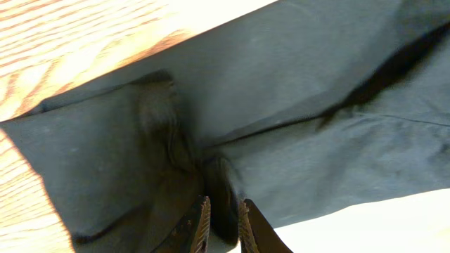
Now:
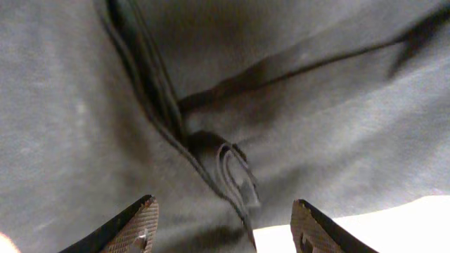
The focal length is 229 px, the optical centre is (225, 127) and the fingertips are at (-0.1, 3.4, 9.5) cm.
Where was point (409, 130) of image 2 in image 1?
[332, 162]
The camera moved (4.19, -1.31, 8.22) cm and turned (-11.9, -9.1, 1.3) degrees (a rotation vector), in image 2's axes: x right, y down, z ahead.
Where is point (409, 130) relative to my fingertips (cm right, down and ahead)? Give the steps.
Same point in image 1: (332, 162)
Lens distortion: small, but there's too little parallax to triangulate reliably
Depth ≈ 11.8 cm
Right of the camera = (x - centre x) × depth / focal length = (409 - 225) × 11.8 / 229 = 9.5 cm
Down from the camera = (y - centre y) × depth / focal length = (130 - 127) × 11.8 / 229 = 0.2 cm
From the fingertips = (right, down, depth) - fingertips = (9.5, 0.2, 11.8) - (-0.1, 3.4, 9.5) = (9.6, -3.2, 2.3) cm
Between the fingers? no
